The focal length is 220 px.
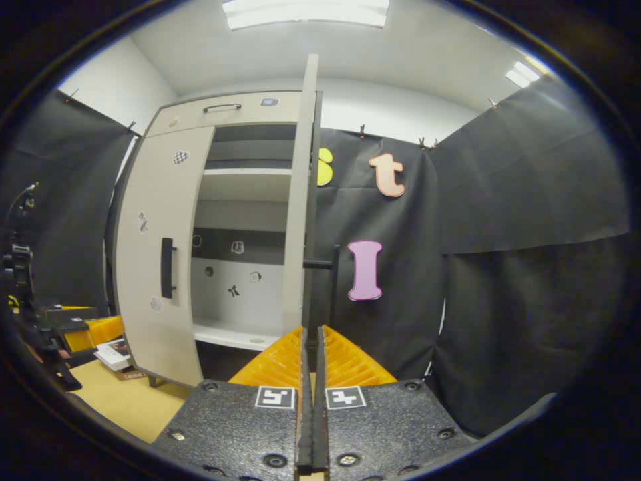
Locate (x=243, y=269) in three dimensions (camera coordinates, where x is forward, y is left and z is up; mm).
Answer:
(723, 276, -118)

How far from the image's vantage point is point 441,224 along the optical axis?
1012 mm

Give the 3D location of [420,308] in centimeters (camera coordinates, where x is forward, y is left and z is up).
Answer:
(97.6, -52.5, -39.9)

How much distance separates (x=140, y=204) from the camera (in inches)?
15.37

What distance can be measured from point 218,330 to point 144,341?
0.243 m

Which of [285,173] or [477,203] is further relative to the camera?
[477,203]

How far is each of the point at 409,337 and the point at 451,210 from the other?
77.9 centimetres

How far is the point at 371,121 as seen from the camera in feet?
3.604

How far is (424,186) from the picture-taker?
3.465ft

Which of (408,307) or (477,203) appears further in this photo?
(408,307)

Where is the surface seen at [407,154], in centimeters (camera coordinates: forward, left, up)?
(107.9, -51.1, 56.6)

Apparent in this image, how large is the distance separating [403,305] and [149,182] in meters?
1.172

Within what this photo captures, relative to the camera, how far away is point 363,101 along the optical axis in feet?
3.678

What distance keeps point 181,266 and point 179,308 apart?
0.113 meters

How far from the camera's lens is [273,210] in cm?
72.2

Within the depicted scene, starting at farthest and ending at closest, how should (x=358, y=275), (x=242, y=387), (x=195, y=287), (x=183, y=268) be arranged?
1. (x=358, y=275)
2. (x=195, y=287)
3. (x=183, y=268)
4. (x=242, y=387)

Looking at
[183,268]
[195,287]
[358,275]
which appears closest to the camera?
[183,268]

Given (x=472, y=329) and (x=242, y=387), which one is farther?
(x=472, y=329)

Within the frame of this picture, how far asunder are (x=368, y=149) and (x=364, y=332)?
3.602ft

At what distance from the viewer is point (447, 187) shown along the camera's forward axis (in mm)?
971

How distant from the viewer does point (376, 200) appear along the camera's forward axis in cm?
102.6

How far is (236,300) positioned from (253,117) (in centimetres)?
68.4

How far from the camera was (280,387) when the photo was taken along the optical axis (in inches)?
2.78
